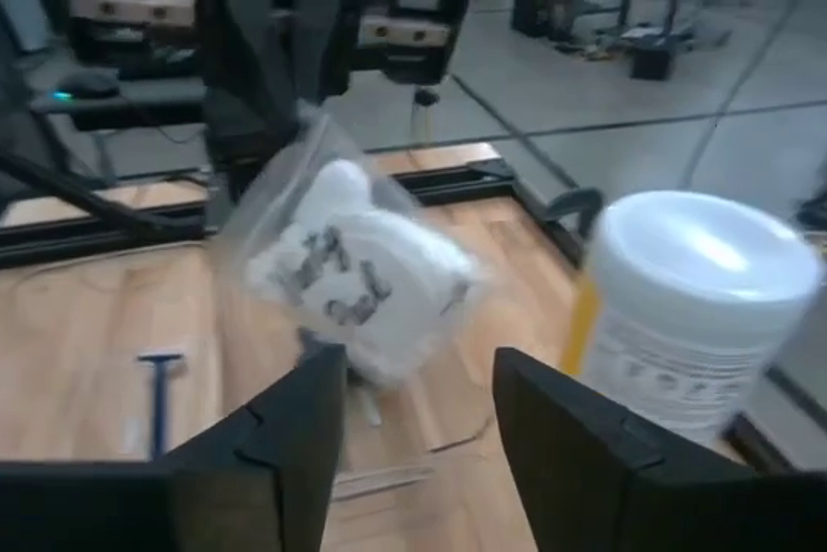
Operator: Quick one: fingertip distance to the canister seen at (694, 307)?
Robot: roughly 18 centimeters
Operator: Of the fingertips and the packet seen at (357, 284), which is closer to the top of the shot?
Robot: the packet seen at (357, 284)
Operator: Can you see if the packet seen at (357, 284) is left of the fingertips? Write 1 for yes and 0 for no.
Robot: 1
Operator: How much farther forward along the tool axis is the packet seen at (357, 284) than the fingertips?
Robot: roughly 5 centimeters
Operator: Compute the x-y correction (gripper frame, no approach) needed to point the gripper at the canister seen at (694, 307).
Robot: 13 centimeters to the right; 4 centimeters down
